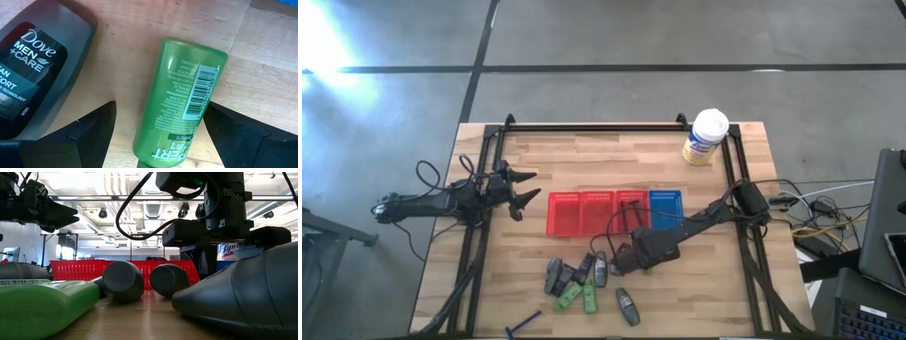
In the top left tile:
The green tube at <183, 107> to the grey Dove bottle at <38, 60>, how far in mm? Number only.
76
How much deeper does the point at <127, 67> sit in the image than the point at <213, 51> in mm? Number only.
28
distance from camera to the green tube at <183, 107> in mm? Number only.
81
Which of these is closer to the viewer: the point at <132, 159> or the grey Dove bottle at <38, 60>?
grey Dove bottle at <38, 60>
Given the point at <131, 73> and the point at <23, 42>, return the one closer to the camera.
point at <23, 42>
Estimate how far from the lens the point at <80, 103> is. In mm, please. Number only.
110
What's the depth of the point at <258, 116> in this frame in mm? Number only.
119
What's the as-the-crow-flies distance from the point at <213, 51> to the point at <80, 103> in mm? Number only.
93
